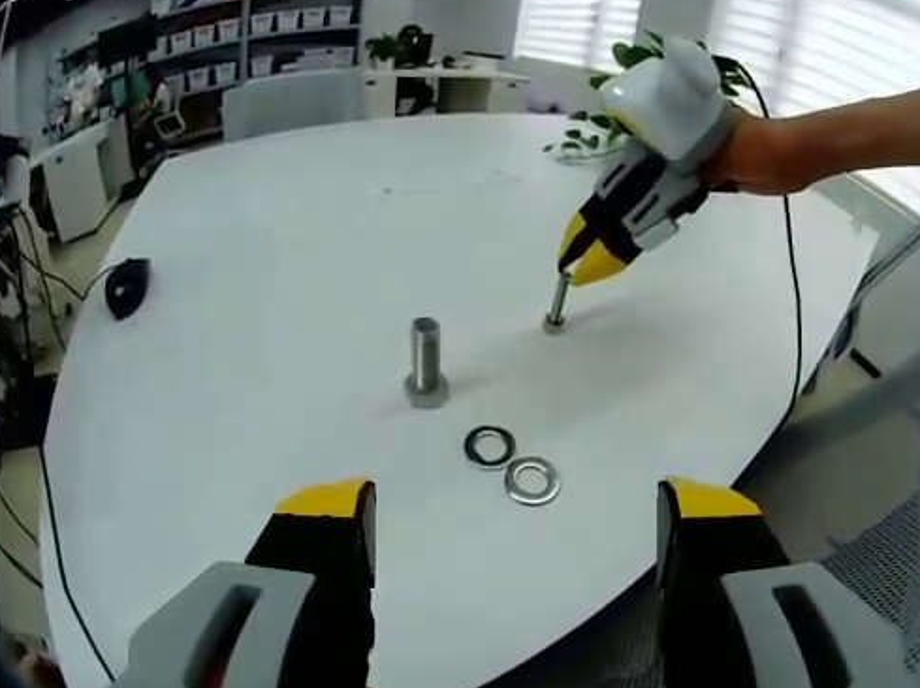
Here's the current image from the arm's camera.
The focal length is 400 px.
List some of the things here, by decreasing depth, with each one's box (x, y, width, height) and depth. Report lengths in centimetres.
- white storage bin: [301, 8, 24, 20]; 294.2 cm
- white storage bin: [252, 13, 23, 23]; 267.2 cm
- white storage bin: [218, 19, 21, 24]; 248.1 cm
- green potted plant: [365, 34, 34, 36]; 244.8 cm
- green potted plant: [544, 30, 207, 130]; 94.1 cm
- large metal bolt: [404, 316, 46, 92]; 27.8 cm
- silver metal washer: [504, 457, 57, 49]; 25.4 cm

